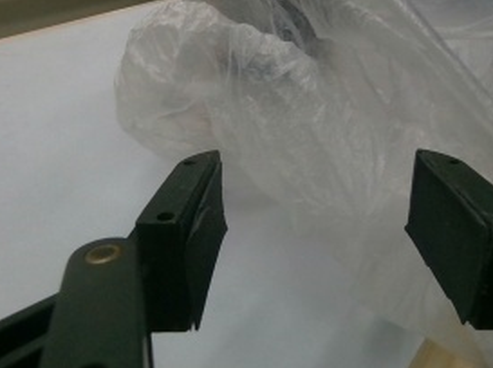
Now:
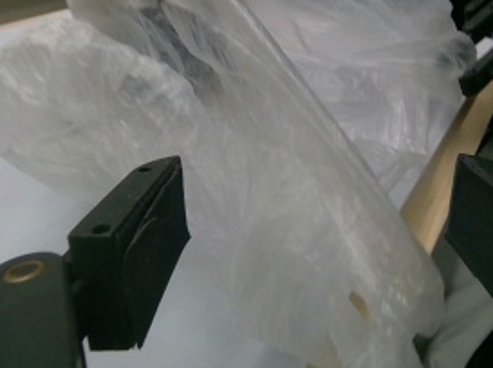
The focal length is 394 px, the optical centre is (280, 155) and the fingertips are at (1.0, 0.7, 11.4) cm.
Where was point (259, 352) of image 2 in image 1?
[369, 324]
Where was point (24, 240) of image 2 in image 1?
[134, 211]
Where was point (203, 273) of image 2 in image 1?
[323, 247]
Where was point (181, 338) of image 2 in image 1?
[289, 311]
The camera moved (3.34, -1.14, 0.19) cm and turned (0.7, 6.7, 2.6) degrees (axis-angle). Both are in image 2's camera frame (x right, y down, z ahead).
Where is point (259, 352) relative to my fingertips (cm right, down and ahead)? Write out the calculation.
In image 1: (369, 324)
Lens distortion: small
With the camera's turn undone = (369, 324) rotated by (-0.7, -6.7, -2.6) degrees = (329, 323)
Disparity in x = 329 - 259 = 70 px
Pixels from centre = 329 - 280 = 49 px
Depth = (focal length * move right - pixels from centre * move ahead) / disparity = (394 * 3.34 - 49 * 0.19) / 70 = (1315.96 - 9.31) / 70 = 1306.65 / 70 = 18.7 cm
Right of the camera ≈ -1.0 cm
Down from the camera ≈ 9.5 cm
Offset = (right, down, depth) - fingertips = (-1.0, 9.5, 18.7) - (1.0, 0.7, 11.4) = (-2.0, 8.8, 7.3) cm
Between the fingers? no
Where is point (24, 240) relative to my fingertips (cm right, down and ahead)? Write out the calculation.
In image 1: (134, 211)
Lens distortion: small
With the camera's turn undone = (134, 211) rotated by (-0.7, -6.7, -2.6) degrees = (82, 227)
Disparity in x = 82 - 24 = 58 px
Pixels from centre = 82 - 280 = -198 px
Depth = (focal length * move right - pixels from centre * move ahead) / disparity = (394 * 3.34 - (-198) * 0.19) / 58 = (1315.96 - (-37.62)) / 58 = 1353.58 / 58 = 23.3 cm
Right of the camera ≈ -15.3 cm
Down from the camera ≈ 5.1 cm
Offset = (right, down, depth) - fingertips = (-15.3, 5.1, 23.3) - (1.0, 0.7, 11.4) = (-16.3, 4.4, 11.9) cm
Between the fingers? no
